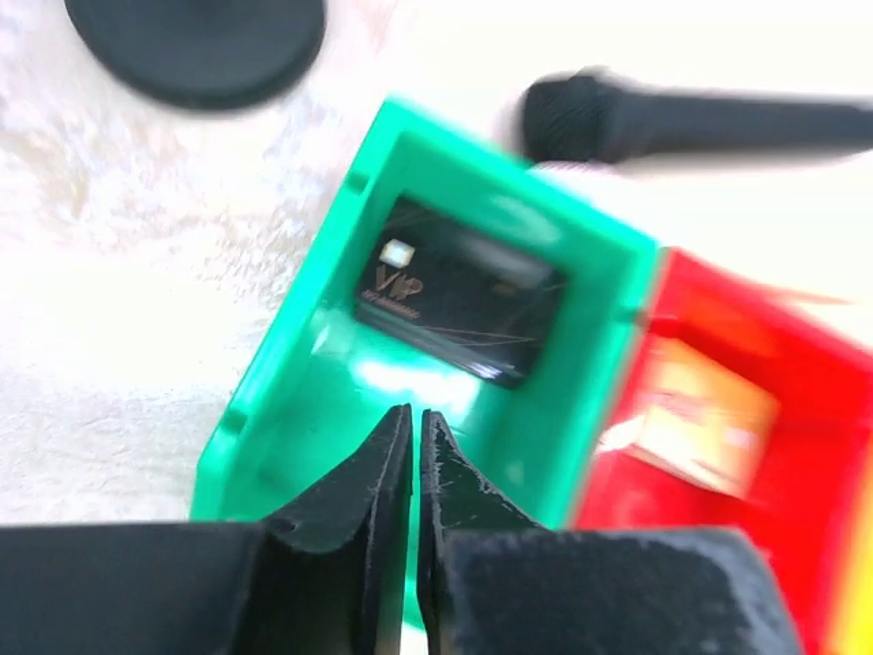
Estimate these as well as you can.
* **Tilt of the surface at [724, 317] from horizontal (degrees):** 85
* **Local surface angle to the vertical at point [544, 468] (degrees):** 4
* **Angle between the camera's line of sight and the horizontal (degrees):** 78
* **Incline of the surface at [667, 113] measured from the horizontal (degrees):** 13
